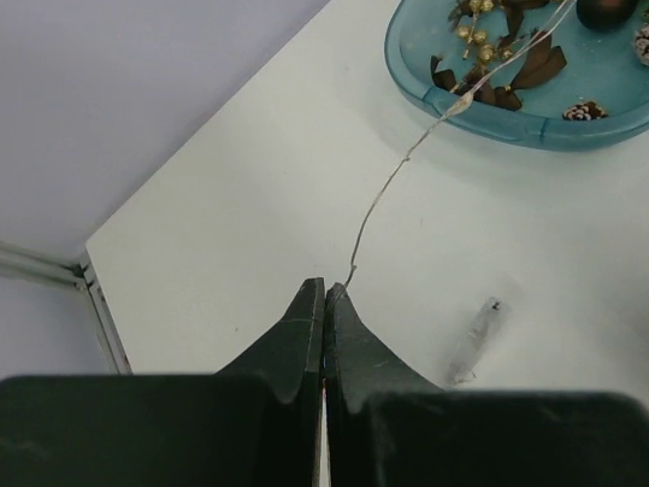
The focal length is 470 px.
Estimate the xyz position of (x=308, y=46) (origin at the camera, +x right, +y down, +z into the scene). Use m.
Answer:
(-0.020, -0.250, 0.590)

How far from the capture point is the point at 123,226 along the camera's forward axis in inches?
25.26

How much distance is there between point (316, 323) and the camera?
0.349 ft

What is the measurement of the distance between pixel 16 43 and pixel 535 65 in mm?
500

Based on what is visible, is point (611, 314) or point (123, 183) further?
point (123, 183)

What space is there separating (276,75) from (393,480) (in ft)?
2.027

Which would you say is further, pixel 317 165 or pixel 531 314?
pixel 317 165

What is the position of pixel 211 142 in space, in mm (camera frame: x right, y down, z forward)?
(-149, -132, 614)

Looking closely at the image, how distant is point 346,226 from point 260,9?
0.297 meters

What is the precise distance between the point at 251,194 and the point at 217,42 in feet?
0.632

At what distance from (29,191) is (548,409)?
2.186 feet

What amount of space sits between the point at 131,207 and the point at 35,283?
165 mm

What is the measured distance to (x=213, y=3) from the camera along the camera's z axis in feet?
1.743

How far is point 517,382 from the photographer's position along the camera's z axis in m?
0.378

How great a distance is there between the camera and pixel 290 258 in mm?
507

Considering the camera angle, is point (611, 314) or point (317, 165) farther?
point (317, 165)

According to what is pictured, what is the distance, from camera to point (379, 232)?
18.53 inches

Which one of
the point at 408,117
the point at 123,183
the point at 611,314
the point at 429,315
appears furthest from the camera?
the point at 123,183

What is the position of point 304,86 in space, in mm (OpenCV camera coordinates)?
(-25, -193, 573)

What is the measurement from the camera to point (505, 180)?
43.0 cm

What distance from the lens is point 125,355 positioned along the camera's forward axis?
1.938 feet

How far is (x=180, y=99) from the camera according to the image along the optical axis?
597mm

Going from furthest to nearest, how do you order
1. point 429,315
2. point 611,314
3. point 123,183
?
1. point 123,183
2. point 429,315
3. point 611,314
